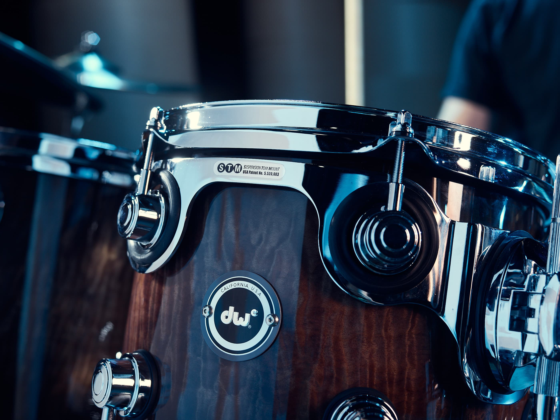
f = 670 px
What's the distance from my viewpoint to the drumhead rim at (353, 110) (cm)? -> approximately 39.2 cm
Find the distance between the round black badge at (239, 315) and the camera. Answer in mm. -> approximately 397 mm
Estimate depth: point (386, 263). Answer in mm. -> approximately 373 mm
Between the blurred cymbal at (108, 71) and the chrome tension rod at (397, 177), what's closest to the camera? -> the chrome tension rod
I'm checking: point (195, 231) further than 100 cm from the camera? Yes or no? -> no
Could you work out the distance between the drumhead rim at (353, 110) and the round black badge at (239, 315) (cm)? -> approximately 13.7 cm
